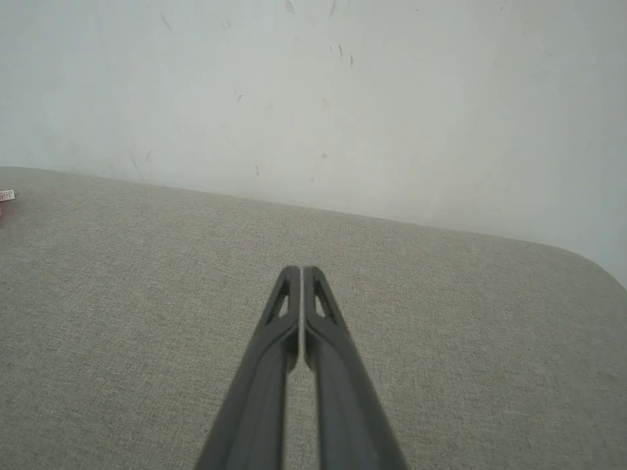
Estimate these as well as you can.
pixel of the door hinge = Door hinge not visible
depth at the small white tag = 419 millimetres
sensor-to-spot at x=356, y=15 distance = 444 millimetres
